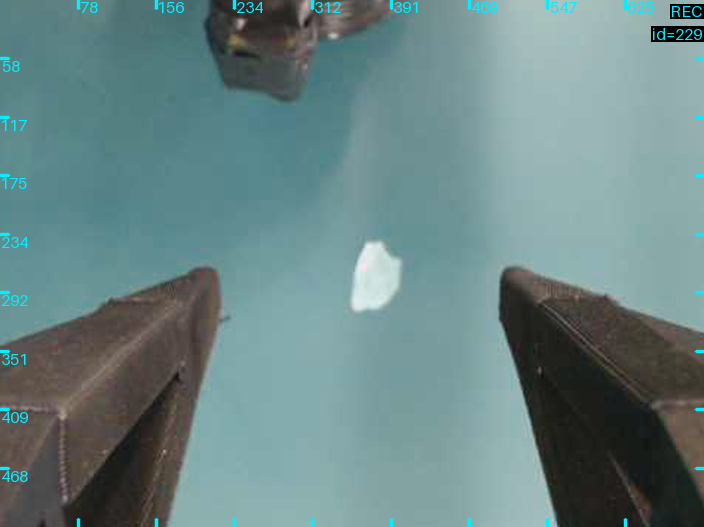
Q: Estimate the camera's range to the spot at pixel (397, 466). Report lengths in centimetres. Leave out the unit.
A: 24.6
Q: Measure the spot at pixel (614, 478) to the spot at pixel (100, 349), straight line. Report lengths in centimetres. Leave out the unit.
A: 7.0
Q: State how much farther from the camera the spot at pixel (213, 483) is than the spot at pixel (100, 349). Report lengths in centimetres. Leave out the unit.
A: 12.8
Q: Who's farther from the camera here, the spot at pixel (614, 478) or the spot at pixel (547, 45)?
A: spot at pixel (547, 45)
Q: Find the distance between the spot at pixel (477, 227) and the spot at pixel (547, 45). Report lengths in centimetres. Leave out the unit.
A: 5.6
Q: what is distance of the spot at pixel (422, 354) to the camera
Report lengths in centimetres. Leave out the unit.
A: 24.9
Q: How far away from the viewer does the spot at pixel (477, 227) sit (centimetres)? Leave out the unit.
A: 25.4
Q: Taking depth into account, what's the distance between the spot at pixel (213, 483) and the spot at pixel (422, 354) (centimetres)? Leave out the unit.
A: 6.3
